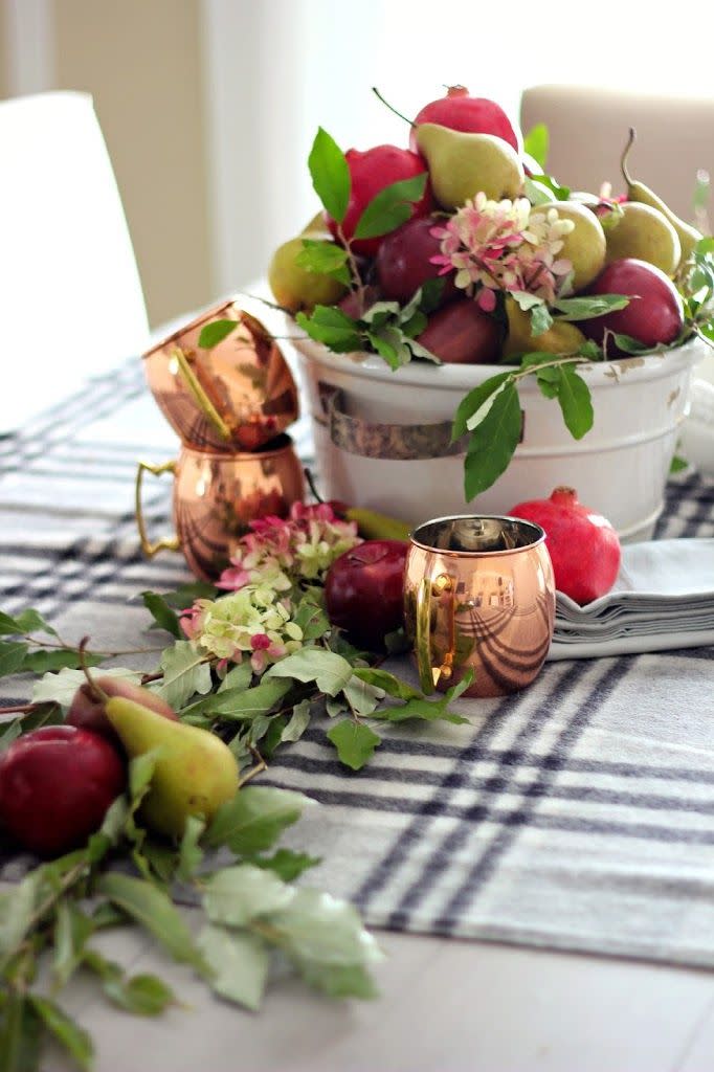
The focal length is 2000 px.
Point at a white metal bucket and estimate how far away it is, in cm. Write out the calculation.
Pixel: (539, 456)
Endpoints: (314, 431), (674, 441)
Apparent span = √((674 − 314)² + (441 − 431)²) = 360 px
Physical span ≈ 24.9 cm
Distance = focal length × physical span / apparent span = 2000 × 24.9 / 360 = 138.3 cm
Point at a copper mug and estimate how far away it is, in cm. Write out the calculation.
Pixel: (480, 601)
Endpoints: (473, 516), (482, 696)
Apparent span = √((482 − 473)² + (696 − 516)²) = 180 px
Physical span ≈ 11.0 cm
Distance = focal length × physical span / apparent span = 2000 × 11.0 / 180 = 122.2 cm
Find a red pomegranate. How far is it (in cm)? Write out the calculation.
Pixel: (576, 543)
Endpoints: (547, 498), (605, 594)
Apparent span = √((605 − 547)² + (594 − 498)²) = 112 px
Physical span ≈ 7.3 cm
Distance = focal length × physical span / apparent span = 2000 × 7.3 / 112 = 130.4 cm
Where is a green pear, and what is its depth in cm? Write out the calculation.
Pixel: (176, 766)
Endpoints: (118, 696), (215, 812)
Apparent span = √((215 − 118)² + (812 − 696)²) = 151 px
Physical span ≈ 8.3 cm
Distance = focal length × physical span / apparent span = 2000 × 8.3 / 151 = 109.9 cm
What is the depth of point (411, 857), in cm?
108.3
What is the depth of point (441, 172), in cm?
136.5
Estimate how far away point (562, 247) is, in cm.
132.5
